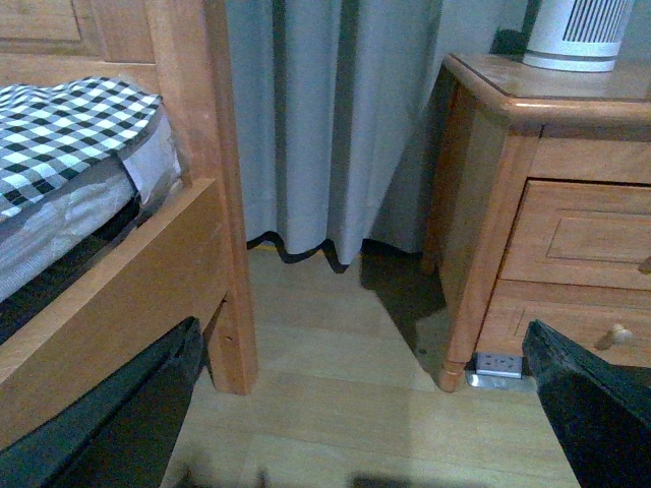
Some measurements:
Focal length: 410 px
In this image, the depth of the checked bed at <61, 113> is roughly 34.5 cm.
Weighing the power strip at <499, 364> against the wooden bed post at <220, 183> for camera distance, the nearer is the wooden bed post.
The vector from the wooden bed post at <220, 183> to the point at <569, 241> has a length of 43.5 cm.
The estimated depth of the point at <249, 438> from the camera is 62.6 cm.
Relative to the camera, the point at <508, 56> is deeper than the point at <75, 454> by 66.3 cm.
